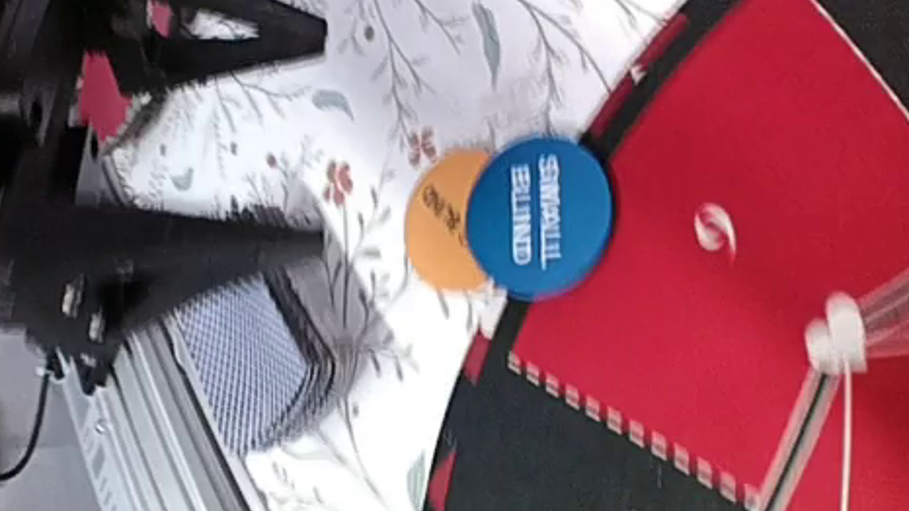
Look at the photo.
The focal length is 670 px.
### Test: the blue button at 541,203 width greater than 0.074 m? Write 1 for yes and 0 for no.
0

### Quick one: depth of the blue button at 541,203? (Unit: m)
0.194 m

